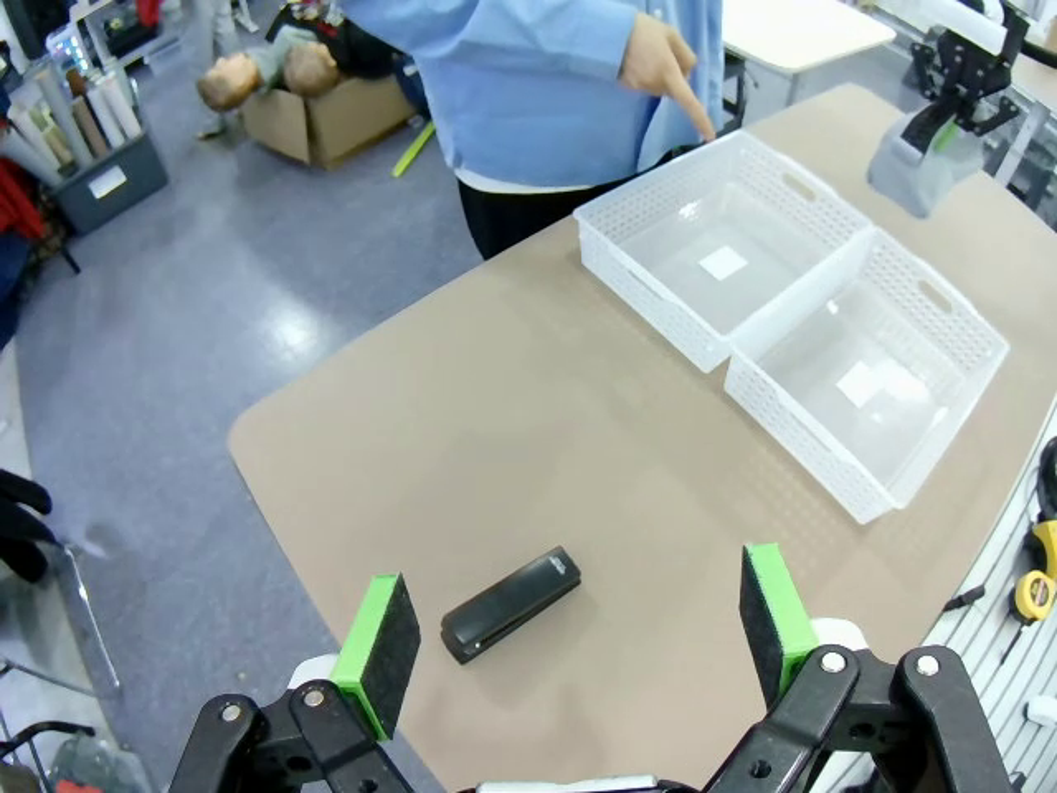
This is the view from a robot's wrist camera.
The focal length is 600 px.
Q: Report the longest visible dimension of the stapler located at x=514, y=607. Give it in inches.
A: Looks like 4.5in.
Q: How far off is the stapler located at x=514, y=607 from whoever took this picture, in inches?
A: Close to 17.1in.
